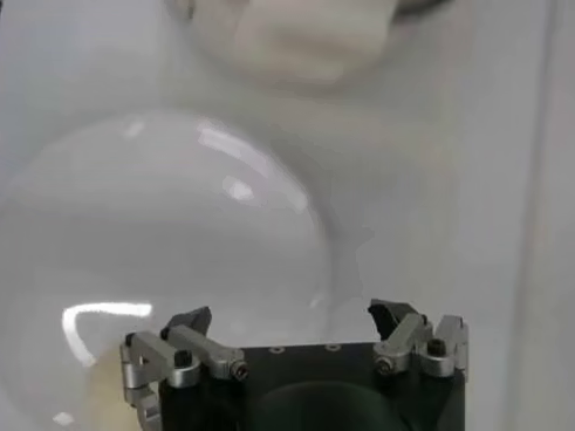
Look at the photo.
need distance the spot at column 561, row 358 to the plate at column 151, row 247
481 millimetres
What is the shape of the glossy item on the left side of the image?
It is round.
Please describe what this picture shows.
A black and silver robotic gripper is positioned above a pale surface holding a glossy white dish, with a blurry cream-coloured object at the top of the view.
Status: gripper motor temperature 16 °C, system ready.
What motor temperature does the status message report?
The reported gripper motor temperature is 16 °C.
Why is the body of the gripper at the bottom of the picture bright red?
It is black, not red.
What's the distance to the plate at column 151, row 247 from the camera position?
364 millimetres
